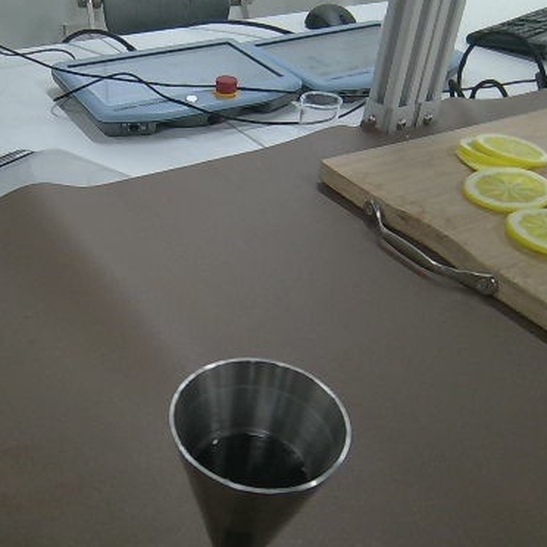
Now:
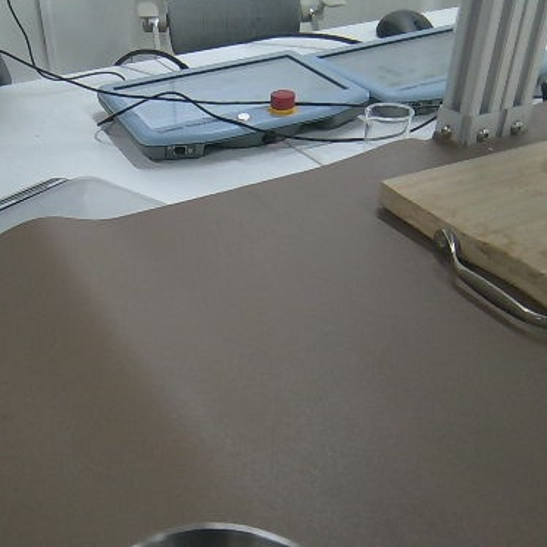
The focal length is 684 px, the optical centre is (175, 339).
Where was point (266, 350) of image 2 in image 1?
[236, 292]
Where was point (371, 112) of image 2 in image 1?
[305, 99]
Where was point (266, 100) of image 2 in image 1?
[211, 84]
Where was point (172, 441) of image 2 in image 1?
[170, 358]
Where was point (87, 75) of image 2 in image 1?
[39, 51]
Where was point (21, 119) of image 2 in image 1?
out of view
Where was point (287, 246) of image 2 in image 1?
[246, 212]
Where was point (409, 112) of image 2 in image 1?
[338, 100]
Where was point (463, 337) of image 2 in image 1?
[387, 283]
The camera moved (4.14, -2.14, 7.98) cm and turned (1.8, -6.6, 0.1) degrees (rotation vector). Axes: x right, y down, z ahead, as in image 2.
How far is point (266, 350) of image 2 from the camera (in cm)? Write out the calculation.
Same point in image 1: (236, 292)
Lens distortion: small
Without the rotation = (236, 292) rotated by (-1.8, 6.6, -0.1) degrees = (316, 313)
Shift in x = 316 - 266 = 50 px
Pixels from centre = 316 - 175 = 141 px
Depth = (focal length · move right - pixels from centre · move ahead) / shift = (684 · 4.14 - 141 · 7.98) / 50 = (2831.76 - 1125.18) / 50 = 1706.58 / 50 = 34.1 cm
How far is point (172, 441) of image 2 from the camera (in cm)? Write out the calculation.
Same point in image 1: (170, 358)
Lens distortion: small
Without the rotation = (170, 358) rotated by (-1.8, 6.6, -0.1) degrees = (249, 380)
Shift in x = 249 - 172 = 77 px
Pixels from centre = 249 - 175 = 74 px
Depth = (focal length · move right - pixels from centre · move ahead) / shift = (684 · 4.14 - 74 · 7.98) / 77 = (2831.76 - 590.52) / 77 = 2241.24 / 77 = 29.1 cm
